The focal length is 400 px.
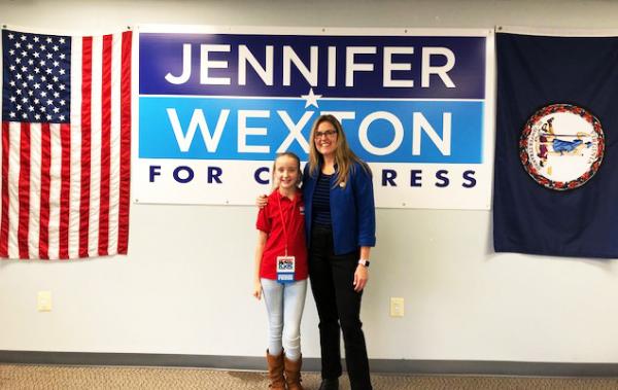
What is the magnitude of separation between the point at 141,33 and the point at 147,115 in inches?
21.4

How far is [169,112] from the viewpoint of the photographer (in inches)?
102

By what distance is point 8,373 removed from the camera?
2572 mm

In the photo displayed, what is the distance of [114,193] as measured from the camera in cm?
264

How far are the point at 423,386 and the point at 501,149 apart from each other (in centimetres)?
157

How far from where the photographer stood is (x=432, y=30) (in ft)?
8.35

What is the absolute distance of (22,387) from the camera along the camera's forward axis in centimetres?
241

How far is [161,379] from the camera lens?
2521 mm

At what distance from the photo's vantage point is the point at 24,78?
2607 millimetres

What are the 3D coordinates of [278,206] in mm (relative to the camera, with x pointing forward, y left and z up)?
(2113, 162, -60)

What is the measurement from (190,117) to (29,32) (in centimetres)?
120

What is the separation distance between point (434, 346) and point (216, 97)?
85.7 inches

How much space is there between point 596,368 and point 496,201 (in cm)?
130

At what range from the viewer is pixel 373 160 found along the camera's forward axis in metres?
2.57

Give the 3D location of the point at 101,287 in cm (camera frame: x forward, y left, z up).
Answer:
(268, 140, -63)

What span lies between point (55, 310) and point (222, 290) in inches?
45.5

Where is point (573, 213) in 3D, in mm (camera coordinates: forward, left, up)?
(2535, -1687, -118)

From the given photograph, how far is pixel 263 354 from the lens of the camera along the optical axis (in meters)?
2.66
